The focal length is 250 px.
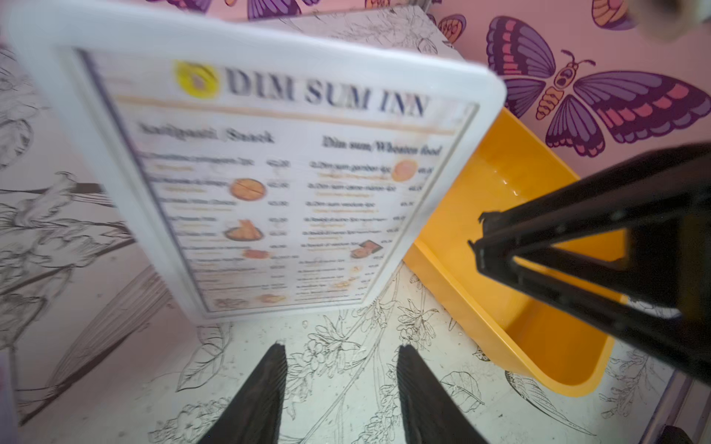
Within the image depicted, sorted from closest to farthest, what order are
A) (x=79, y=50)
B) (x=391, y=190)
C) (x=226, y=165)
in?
(x=79, y=50)
(x=226, y=165)
(x=391, y=190)

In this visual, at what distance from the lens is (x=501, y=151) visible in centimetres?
36.5

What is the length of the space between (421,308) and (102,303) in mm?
304

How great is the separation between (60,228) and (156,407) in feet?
0.58

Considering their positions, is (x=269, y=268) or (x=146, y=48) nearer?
(x=146, y=48)

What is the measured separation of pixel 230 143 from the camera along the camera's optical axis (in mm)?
102

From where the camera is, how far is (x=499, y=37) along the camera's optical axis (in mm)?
478

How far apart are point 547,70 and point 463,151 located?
47.7 centimetres

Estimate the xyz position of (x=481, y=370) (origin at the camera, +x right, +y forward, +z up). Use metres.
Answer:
(0.148, 0.268, -0.154)

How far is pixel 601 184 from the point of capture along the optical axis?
11.6 centimetres

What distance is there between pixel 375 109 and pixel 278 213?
7.1 cm

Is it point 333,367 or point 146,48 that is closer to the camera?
point 146,48

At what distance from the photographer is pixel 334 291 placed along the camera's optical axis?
22.2cm

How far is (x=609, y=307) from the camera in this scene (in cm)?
8.7

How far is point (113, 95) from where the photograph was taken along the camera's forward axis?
82mm

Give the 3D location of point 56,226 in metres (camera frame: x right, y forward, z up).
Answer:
(-0.266, 0.230, -0.008)

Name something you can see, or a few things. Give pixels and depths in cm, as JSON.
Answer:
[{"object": "white-rimmed panel", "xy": [269, 41], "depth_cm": 7.9}]

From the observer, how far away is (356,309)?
263mm
